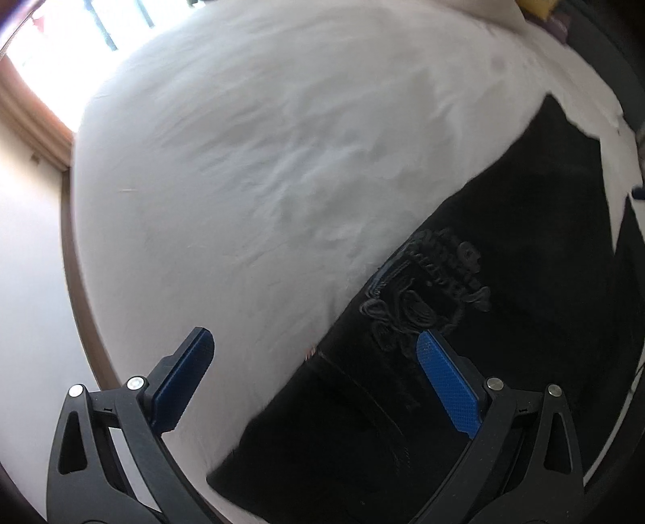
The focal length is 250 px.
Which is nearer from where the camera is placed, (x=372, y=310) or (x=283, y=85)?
(x=372, y=310)

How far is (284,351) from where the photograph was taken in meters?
0.16

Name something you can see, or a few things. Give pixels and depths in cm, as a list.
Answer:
- embroidered pocket (427,289): 16.1 cm

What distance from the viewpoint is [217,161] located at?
21.0 cm

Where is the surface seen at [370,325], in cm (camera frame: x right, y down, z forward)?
(3.4, 4.3, 15.6)

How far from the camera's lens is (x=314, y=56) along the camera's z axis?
25.9cm

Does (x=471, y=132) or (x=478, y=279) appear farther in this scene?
(x=471, y=132)

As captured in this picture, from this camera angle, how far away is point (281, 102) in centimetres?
22.9

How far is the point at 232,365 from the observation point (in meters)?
0.16

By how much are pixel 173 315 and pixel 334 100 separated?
0.26 meters

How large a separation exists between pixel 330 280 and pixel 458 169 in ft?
0.53

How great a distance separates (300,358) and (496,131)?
32.5 centimetres

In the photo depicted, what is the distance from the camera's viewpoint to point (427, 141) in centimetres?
20.6

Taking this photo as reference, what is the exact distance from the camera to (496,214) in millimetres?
175

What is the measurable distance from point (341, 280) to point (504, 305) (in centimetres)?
13.3

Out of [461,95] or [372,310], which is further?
[461,95]

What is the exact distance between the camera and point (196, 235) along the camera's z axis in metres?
0.19

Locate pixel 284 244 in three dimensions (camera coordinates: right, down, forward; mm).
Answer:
(-26, -12, 183)
